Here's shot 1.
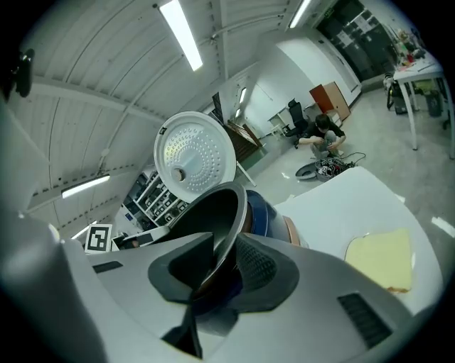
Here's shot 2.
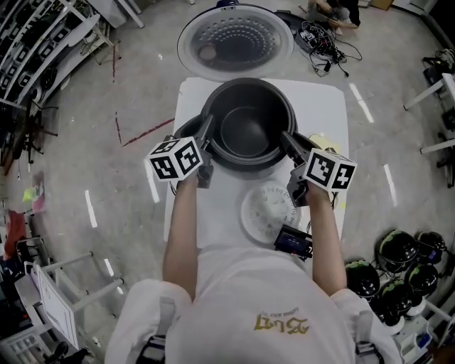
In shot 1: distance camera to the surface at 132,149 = 2.35 m.
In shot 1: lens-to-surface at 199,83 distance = 2.14 m.
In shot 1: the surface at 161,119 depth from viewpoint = 2.14 m.
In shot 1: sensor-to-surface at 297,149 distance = 2.32 m.
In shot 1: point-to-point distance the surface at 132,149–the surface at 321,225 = 3.65 m.
